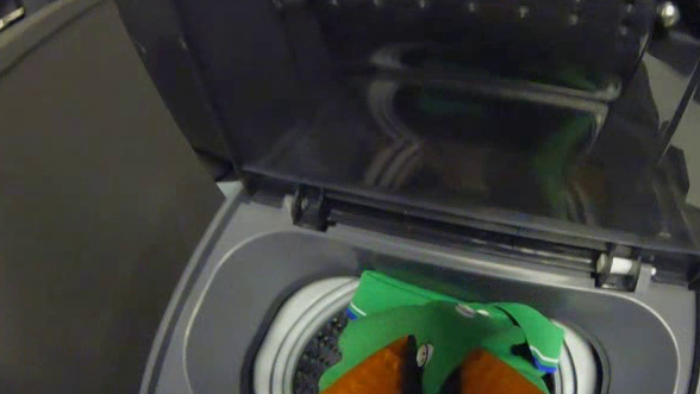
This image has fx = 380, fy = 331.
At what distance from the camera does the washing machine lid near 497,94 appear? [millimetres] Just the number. 197
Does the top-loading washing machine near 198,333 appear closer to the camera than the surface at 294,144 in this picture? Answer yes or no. Yes.
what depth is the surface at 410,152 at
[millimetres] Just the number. 263
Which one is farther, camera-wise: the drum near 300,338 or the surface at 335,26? drum near 300,338
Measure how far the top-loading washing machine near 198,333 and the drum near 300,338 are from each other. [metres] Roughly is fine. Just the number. 0.10
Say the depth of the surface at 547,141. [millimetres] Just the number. 207
